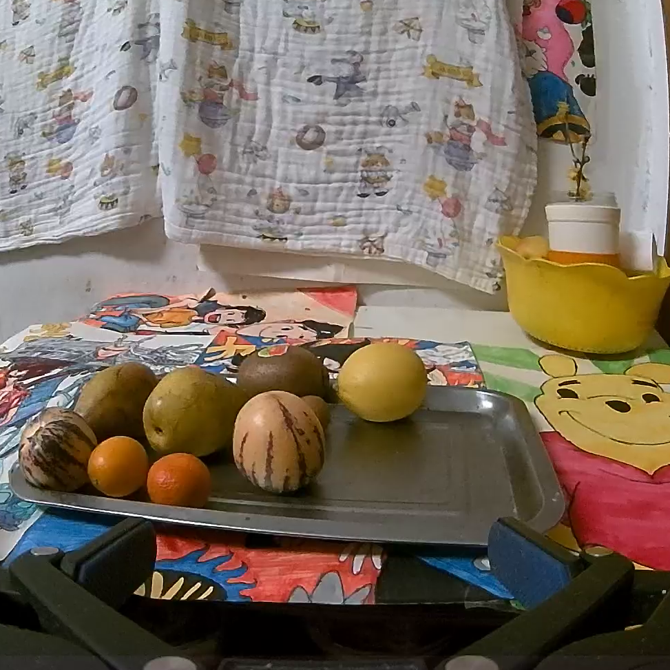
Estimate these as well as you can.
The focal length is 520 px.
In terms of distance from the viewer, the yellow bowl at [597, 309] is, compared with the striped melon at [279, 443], farther.
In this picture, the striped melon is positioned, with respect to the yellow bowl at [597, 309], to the left.
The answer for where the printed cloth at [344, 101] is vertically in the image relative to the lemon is up.
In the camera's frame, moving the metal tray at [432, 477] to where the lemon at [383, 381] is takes 2.2 cm left, 5.5 cm up and 5.2 cm forward.
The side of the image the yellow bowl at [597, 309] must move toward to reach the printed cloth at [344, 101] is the left.
